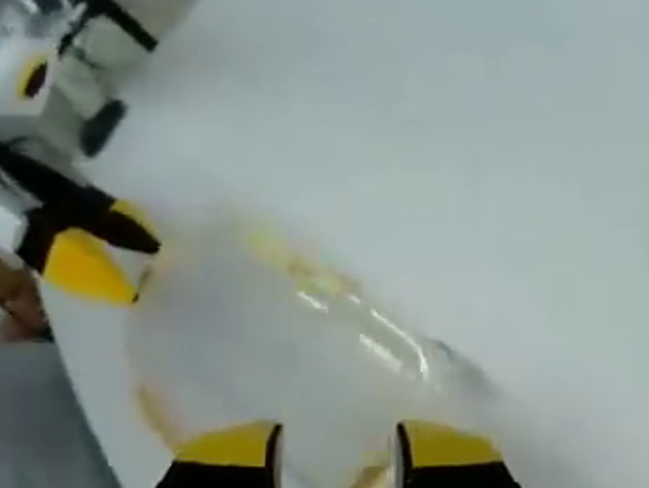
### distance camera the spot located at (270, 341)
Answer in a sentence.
The scene depth at the spot located at (270, 341) is 26.9 centimeters.

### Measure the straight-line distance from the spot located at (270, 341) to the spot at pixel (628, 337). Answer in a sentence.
The distance from the spot located at (270, 341) to the spot at pixel (628, 337) is 21.4 centimeters.

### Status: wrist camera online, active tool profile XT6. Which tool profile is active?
The active tool profile is XT6.

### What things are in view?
In view are a white surface, a shiny see-through item with yellow and orange along its edges, two yellow-and-black grippers, and part of a white and black robot arm.

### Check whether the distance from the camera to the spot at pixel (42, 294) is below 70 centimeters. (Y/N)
Y

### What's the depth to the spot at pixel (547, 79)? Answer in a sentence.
The distance from the camera to the spot at pixel (547, 79) is 23.9 centimeters.

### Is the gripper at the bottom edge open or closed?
The gripper is open, with a gap between its two fingers.

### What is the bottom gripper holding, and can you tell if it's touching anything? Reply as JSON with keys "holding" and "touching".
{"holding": null, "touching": "unclear"}

